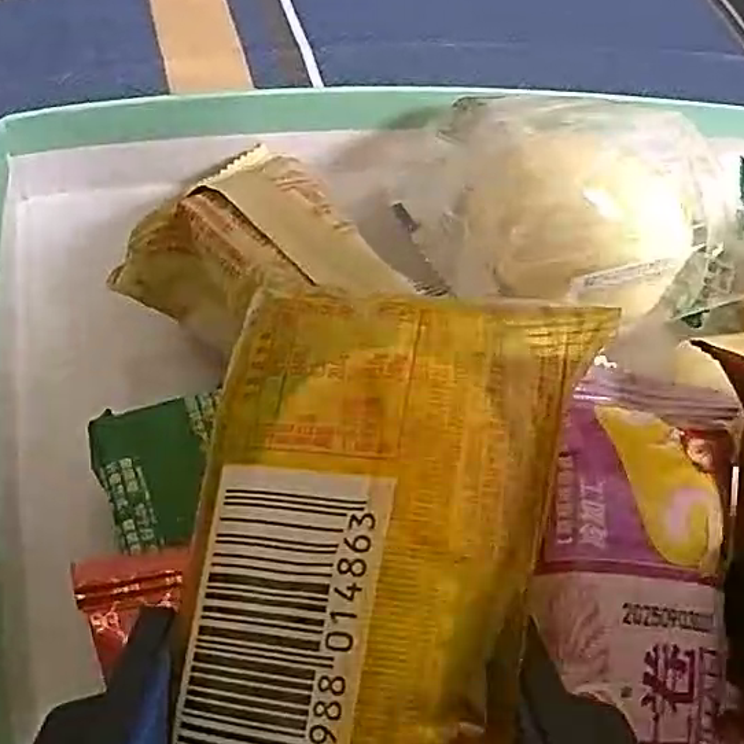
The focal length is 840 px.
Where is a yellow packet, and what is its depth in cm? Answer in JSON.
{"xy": [387, 435], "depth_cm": 10.9}
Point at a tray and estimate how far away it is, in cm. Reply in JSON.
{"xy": [52, 349], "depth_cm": 19.7}
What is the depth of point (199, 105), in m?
0.20
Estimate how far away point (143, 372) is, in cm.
19.8
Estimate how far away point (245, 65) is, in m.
0.25
